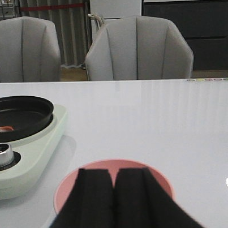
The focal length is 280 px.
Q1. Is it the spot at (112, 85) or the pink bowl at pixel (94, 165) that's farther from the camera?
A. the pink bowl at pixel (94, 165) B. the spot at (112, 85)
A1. B

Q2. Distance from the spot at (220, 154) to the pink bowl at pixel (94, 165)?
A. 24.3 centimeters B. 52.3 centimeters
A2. A

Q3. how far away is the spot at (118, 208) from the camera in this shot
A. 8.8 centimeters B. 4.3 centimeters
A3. A

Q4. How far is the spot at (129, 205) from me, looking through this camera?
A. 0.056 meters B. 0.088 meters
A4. B

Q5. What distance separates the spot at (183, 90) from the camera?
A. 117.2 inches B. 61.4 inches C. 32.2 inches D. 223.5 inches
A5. C

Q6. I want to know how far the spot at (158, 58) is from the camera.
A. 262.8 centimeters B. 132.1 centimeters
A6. B

